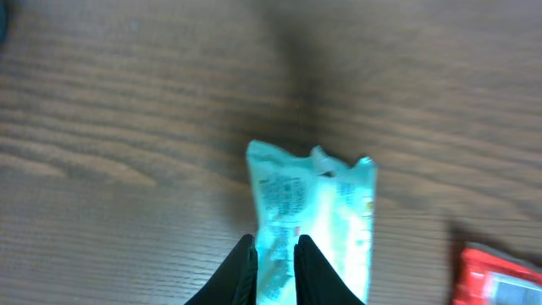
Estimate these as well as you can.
Robot: what's my move to the red packet in my own frame, on all axes? Reply in plain English.
12.9 centimeters right, 6.0 centimeters down and 3.6 centimeters forward from the fingertips.
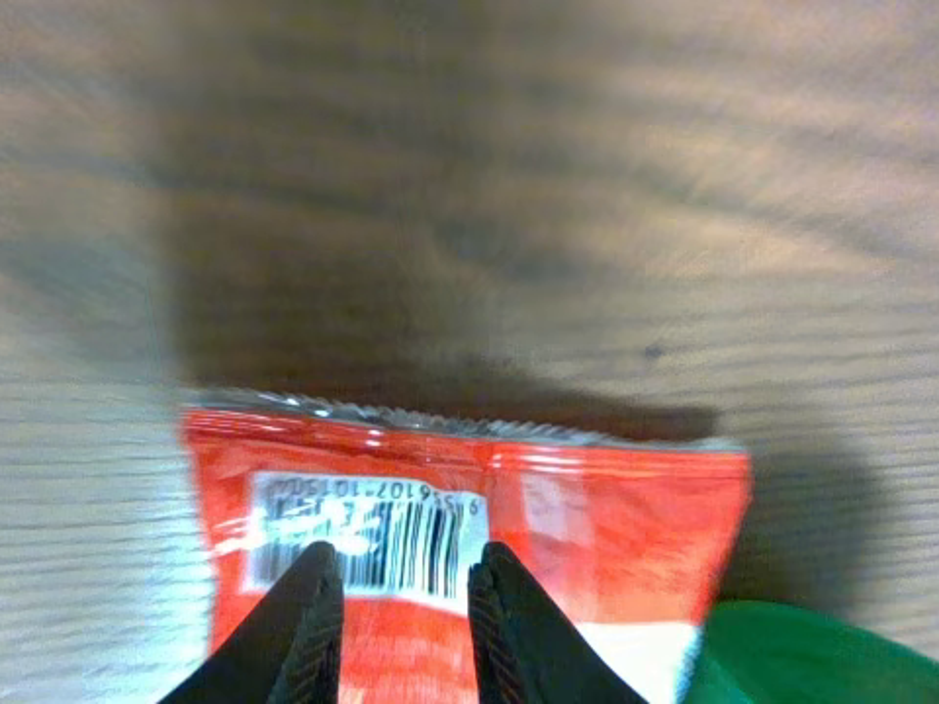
Robot: what's my move to the red Nescafe packet in my own frame, on all axes? Reply in plain English.
0.2 centimeters right, 0.1 centimeters up and 2.1 centimeters forward from the fingertips.
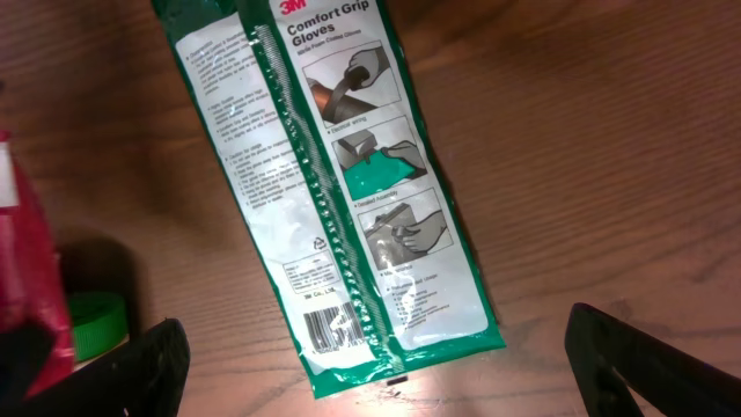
Robot: what's my move to the green glove pack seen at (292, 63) in my own frame, on all axes? Reply in plain English.
4.6 centimeters left, 5.6 centimeters up and 16.7 centimeters forward from the fingertips.
